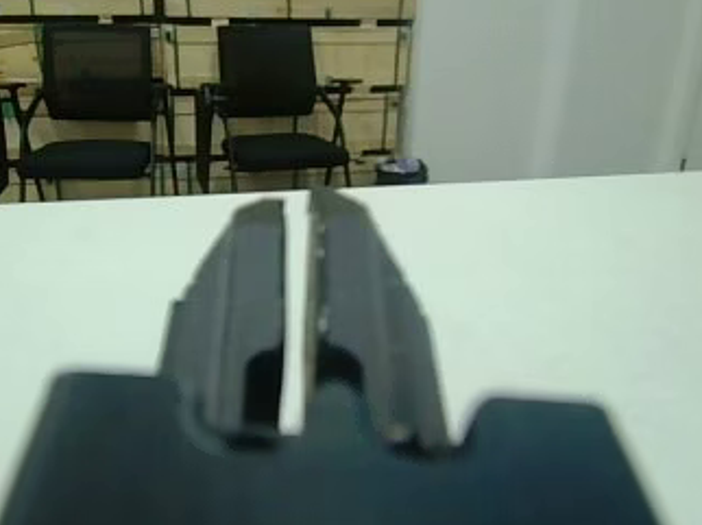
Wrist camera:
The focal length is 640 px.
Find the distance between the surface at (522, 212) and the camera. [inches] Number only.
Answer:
22.6
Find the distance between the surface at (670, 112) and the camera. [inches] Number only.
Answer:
105.4
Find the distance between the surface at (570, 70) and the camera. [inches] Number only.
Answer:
103.2
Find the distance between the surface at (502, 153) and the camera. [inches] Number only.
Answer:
108.1
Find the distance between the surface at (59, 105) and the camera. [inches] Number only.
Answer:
91.2
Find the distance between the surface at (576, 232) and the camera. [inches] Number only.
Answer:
21.0
